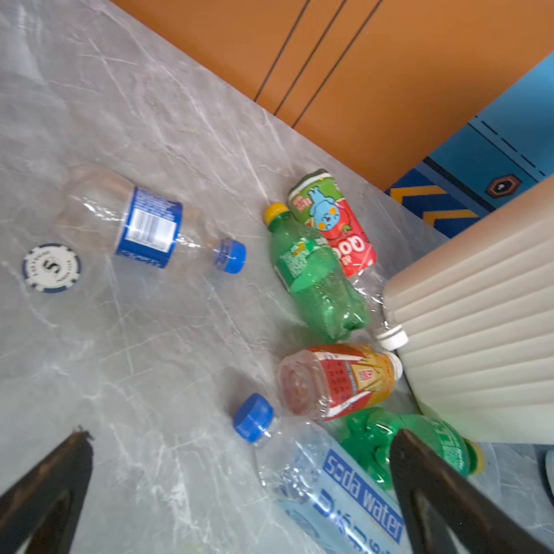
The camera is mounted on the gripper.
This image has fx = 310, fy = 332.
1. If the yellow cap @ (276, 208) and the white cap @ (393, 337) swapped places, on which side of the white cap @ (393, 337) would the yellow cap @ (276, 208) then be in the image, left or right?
right
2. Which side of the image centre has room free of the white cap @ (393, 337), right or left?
left
